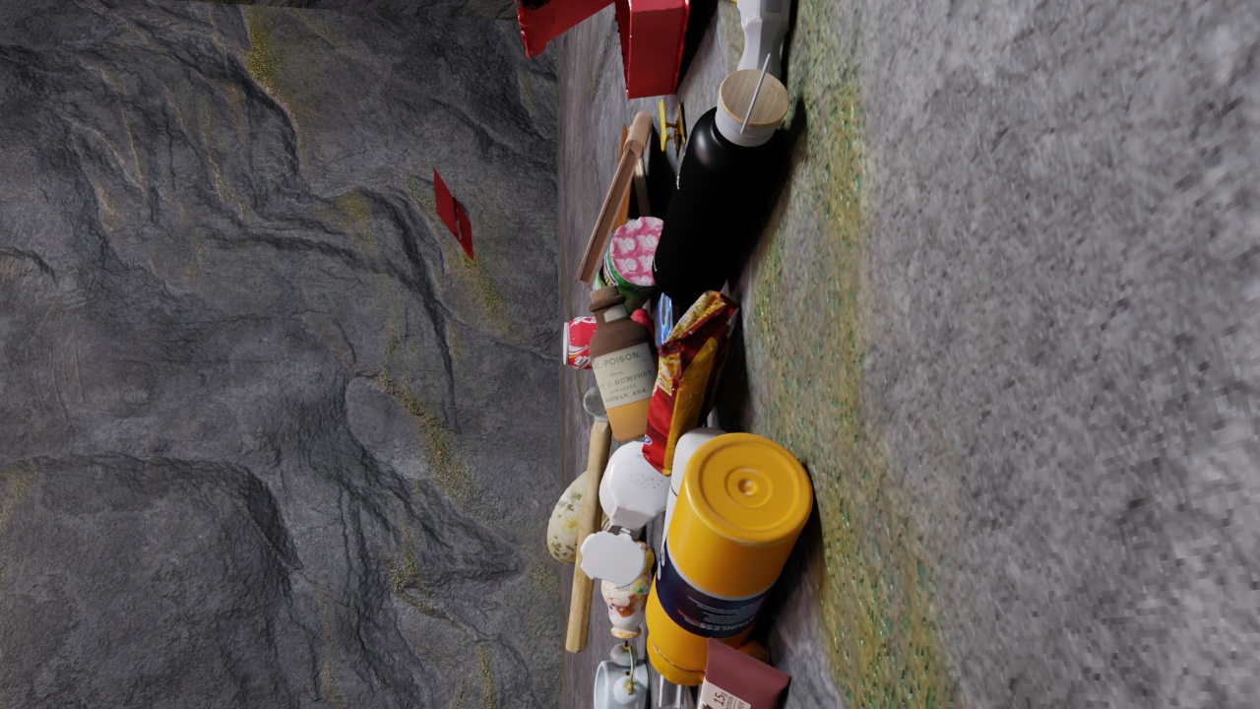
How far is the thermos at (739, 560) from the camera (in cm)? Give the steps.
Opposite edges: (774, 441), (658, 673)
Actual size parallel to the image plane ~ 17.2 cm
Apparent size = sqrt((774 - 658)**2 + (673 - 441)**2) = 259 px
Focal length ~ 900 px
Depth = focal length * actual size / apparent size = 900 * 17.2 / 259 = 59.8 cm
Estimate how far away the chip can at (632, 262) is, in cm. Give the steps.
Opposite edges: (640, 216), (630, 310)
Actual size parallel to the image plane ~ 10.5 cm
Apparent size = sqrt((640 - 630)**2 + (310 - 216)**2) = 95 px
Depth = focal length * actual size / apparent size = 900 * 10.5 / 95 = 99.5 cm
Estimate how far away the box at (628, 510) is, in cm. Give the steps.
Opposite edges: (640, 441), (594, 579)
Actual size parallel to the image plane ~ 15.1 cm
Apparent size = sqrt((640 - 594)**2 + (579 - 441)**2) = 145 px
Depth = focal length * actual size / apparent size = 900 * 15.1 / 145 = 93.7 cm
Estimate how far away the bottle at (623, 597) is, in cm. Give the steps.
Opposite edges: (642, 541), (620, 639)
Actual size parallel to the image plane ~ 11.7 cm
Apparent size = sqrt((642 - 620)**2 + (639 - 541)**2) = 100 px
Depth = focal length * actual size / apparent size = 900 * 11.7 / 100 = 105.3 cm
